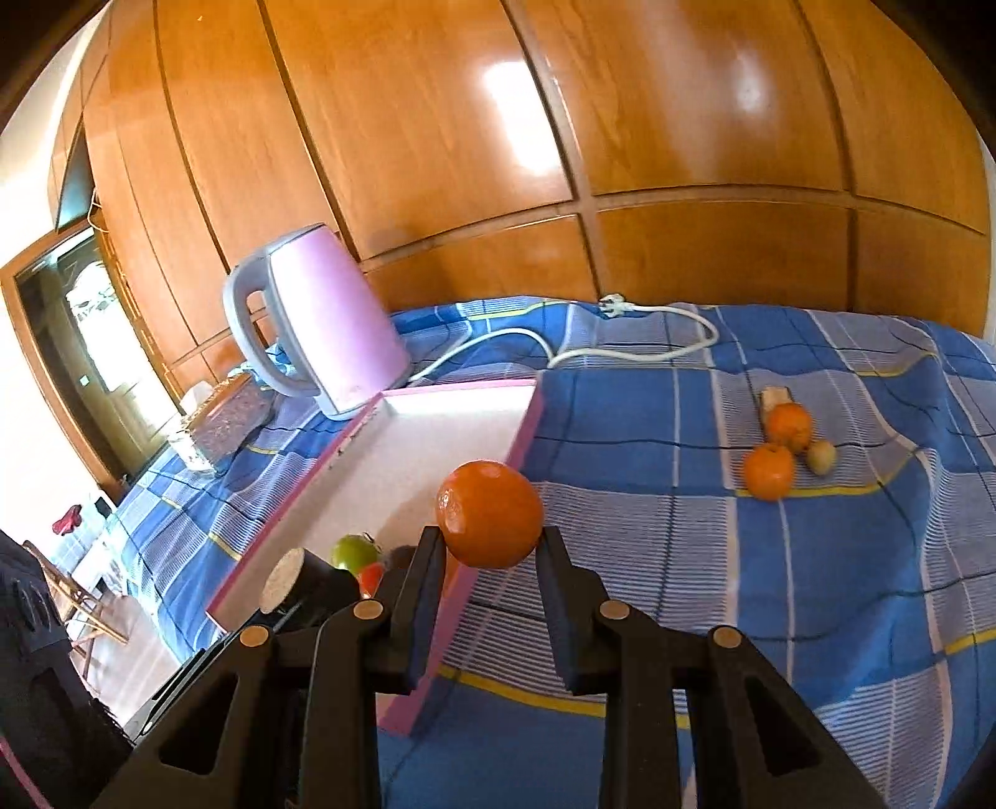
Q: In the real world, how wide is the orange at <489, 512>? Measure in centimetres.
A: 3.3
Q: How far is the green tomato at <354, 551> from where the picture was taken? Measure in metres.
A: 0.236
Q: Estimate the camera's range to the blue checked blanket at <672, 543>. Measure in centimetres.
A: 20.9
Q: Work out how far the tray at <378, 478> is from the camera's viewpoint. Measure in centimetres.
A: 34.1
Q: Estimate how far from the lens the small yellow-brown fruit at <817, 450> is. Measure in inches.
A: 7.7
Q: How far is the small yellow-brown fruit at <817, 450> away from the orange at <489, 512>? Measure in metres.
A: 0.249
